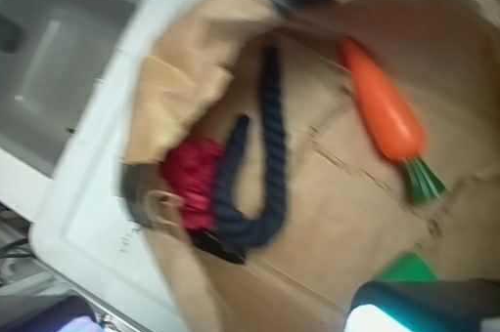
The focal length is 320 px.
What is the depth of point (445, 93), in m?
0.216
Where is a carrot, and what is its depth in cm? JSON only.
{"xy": [392, 123], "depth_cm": 20.6}
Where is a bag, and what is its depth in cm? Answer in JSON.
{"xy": [446, 27], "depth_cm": 18.7}
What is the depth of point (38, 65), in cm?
35.9
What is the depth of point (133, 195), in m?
0.132
